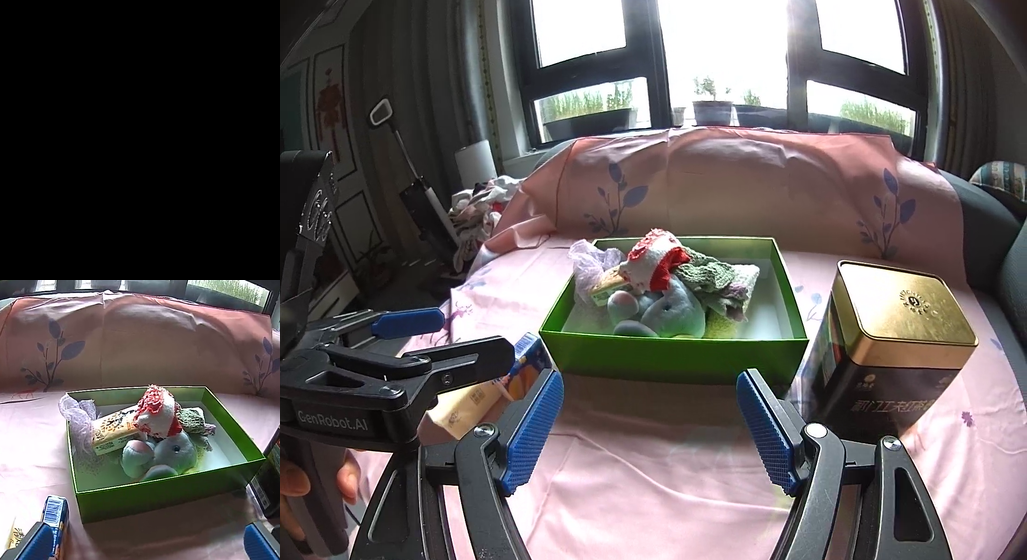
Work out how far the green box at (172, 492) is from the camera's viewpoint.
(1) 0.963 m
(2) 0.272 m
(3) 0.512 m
(2) 0.272 m
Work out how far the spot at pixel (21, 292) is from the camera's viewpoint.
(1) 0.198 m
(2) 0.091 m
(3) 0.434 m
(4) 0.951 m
(4) 0.951 m
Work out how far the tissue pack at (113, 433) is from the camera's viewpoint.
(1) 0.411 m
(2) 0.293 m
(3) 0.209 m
(2) 0.293 m
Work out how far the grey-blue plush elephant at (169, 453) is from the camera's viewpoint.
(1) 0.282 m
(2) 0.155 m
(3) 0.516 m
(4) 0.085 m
(1) 0.282 m
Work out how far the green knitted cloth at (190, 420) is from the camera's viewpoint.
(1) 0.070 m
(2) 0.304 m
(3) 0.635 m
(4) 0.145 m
(2) 0.304 m
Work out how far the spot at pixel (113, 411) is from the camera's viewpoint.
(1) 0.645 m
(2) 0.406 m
(2) 0.406 m
